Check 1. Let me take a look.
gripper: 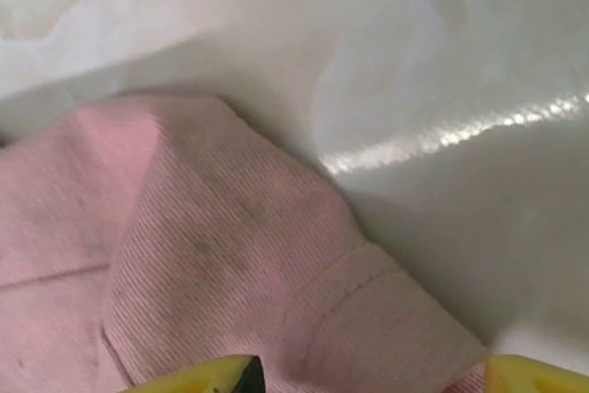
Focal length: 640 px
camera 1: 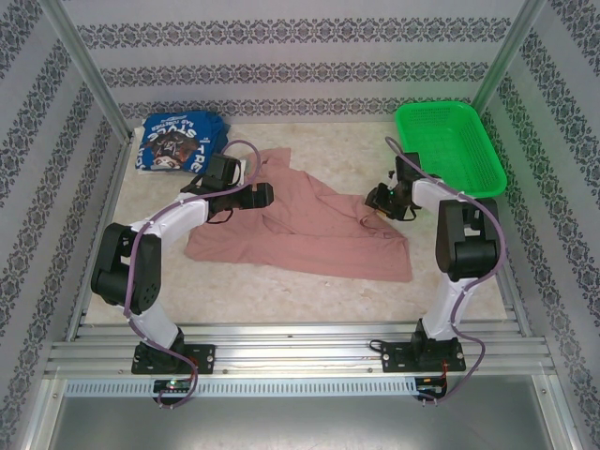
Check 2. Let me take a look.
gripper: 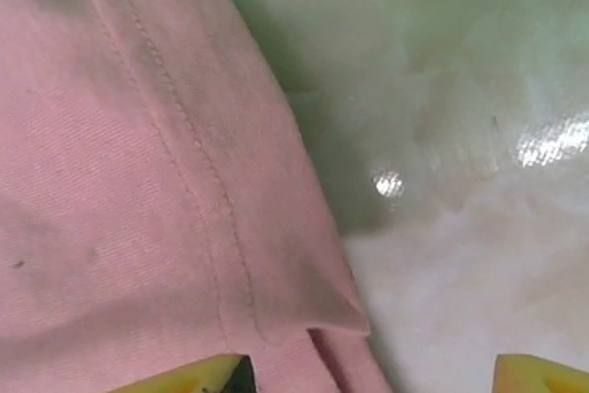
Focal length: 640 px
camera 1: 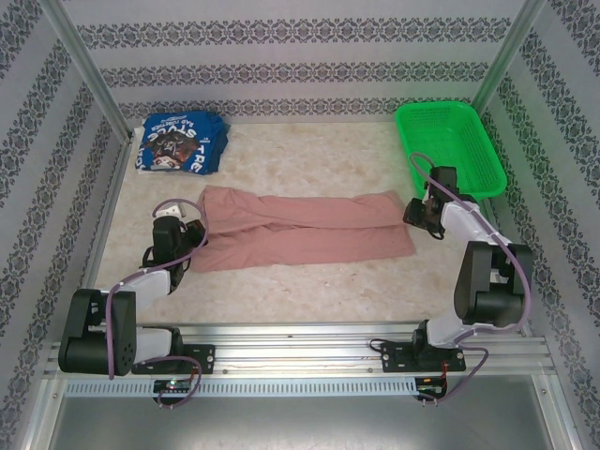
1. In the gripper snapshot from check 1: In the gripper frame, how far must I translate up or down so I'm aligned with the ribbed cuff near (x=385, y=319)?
3mm up
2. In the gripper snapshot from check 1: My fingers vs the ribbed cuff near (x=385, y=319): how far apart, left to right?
2mm right
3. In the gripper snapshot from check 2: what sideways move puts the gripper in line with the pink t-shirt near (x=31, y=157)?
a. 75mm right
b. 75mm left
b. 75mm left
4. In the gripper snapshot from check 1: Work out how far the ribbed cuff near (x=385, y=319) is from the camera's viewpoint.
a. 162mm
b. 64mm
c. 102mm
c. 102mm
